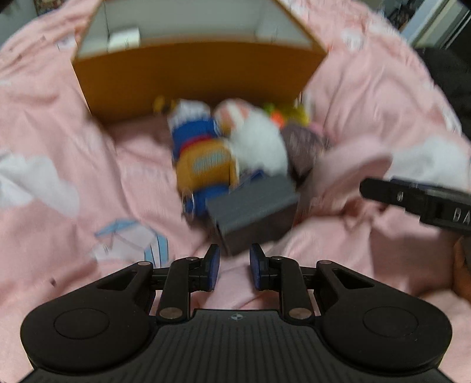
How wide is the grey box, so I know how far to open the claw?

72 mm

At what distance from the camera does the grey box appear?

166 mm

